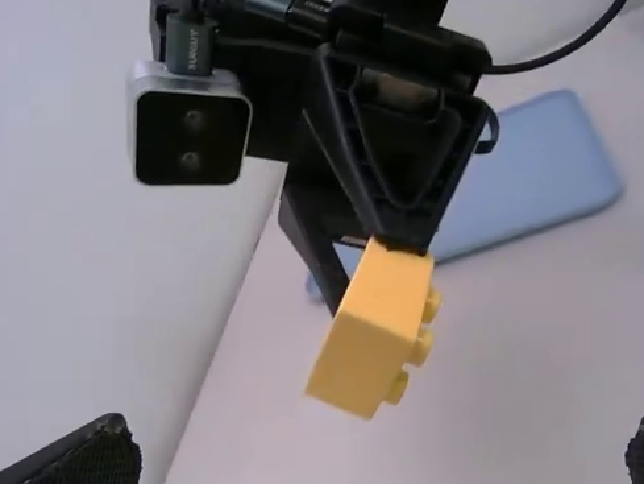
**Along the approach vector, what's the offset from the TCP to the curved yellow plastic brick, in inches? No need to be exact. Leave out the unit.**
1

